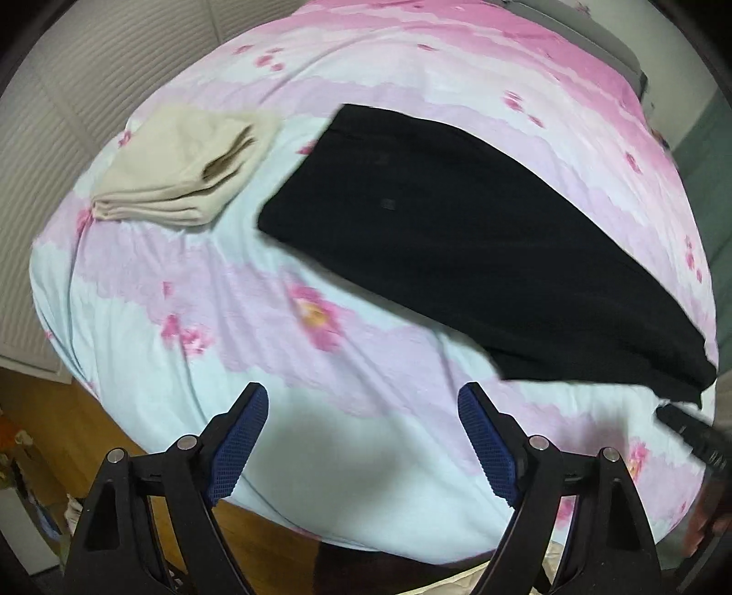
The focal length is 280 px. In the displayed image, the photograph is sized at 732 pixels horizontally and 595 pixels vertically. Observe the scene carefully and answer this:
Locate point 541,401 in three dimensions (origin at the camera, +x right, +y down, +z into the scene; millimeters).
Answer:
(195, 100, 253)

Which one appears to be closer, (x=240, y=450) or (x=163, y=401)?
(x=240, y=450)

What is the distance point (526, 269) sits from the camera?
28.2cm

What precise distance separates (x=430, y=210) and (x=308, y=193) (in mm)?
141

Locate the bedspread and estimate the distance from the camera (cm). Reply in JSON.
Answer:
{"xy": [228, 284], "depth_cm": 28.9}

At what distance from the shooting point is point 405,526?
7.93 inches

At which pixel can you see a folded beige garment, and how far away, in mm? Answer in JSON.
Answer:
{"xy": [182, 174], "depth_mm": 290}

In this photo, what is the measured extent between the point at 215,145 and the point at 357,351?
342 mm

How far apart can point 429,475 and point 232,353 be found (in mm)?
223

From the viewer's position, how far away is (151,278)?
30.4 cm

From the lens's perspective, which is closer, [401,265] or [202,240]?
[401,265]

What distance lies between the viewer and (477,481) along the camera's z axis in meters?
0.22

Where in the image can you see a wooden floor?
(46,412)

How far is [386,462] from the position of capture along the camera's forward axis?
22.3 cm

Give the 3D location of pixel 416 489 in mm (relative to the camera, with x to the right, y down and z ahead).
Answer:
(47, 161, 212)

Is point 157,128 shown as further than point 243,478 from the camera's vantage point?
Yes

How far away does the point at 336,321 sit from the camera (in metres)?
0.27

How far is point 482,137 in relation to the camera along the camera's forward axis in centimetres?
34.0

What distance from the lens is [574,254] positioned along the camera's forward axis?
0.29 metres

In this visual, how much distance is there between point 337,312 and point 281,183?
0.17 meters
